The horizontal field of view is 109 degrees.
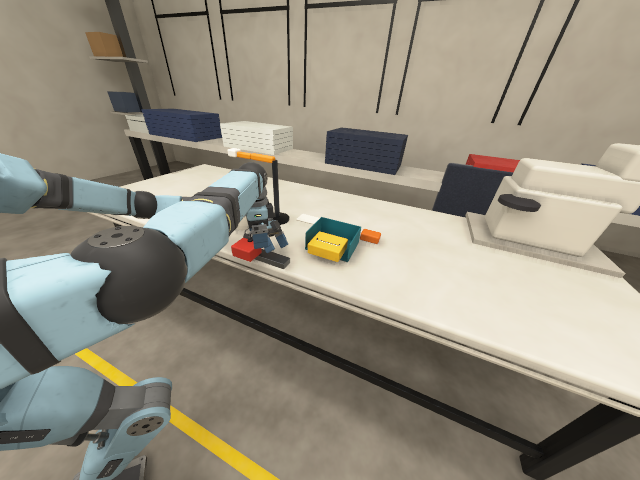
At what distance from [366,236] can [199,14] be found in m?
4.336

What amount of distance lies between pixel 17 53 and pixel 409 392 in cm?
531.7

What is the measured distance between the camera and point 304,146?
11.755 feet

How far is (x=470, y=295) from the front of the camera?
0.830 metres

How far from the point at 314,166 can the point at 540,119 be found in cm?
241.8

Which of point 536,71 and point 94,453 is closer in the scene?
point 94,453

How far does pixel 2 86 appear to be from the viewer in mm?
2725

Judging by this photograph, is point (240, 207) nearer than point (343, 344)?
Yes

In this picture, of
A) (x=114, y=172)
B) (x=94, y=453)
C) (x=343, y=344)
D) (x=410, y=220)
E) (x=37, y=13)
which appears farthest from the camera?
(x=114, y=172)

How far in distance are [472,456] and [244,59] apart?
4631 millimetres

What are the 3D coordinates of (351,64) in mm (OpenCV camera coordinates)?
(390, -2171, 2833)

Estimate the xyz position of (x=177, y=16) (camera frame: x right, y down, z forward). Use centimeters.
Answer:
(-212.1, -332.7, 340.9)

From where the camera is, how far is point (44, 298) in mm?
174

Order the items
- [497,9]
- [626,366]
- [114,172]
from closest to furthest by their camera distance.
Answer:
[626,366], [497,9], [114,172]

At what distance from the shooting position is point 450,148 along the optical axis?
283.2cm

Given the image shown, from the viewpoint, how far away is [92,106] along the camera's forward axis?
348.4 centimetres

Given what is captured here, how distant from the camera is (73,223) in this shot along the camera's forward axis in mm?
2552

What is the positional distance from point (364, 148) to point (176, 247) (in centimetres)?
209.2

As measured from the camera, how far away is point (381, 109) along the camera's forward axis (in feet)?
9.616

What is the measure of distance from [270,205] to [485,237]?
3.595ft

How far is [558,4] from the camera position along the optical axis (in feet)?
6.614

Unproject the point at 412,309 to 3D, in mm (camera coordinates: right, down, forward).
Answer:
(307, 230, 760)

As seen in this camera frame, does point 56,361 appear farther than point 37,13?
No
